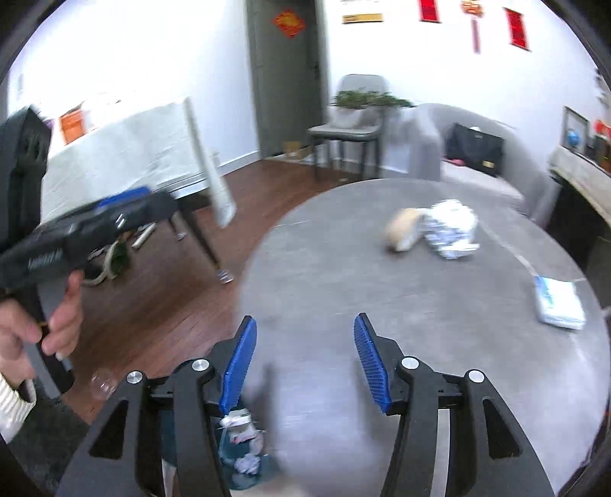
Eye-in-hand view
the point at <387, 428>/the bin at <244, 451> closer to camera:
The point at <387, 428>.
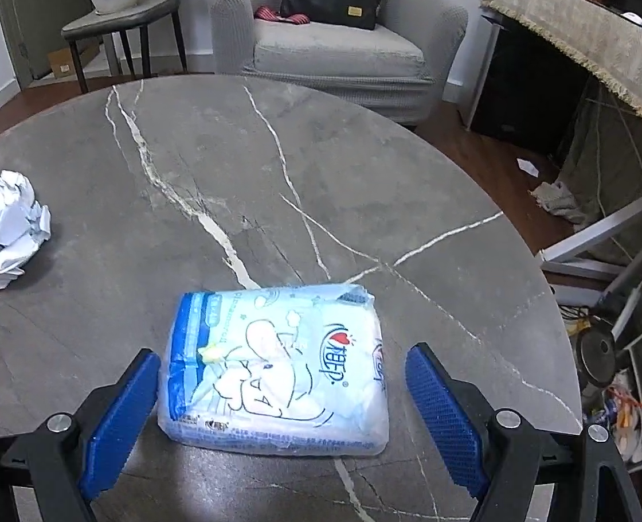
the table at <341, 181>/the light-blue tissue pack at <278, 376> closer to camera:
The light-blue tissue pack.
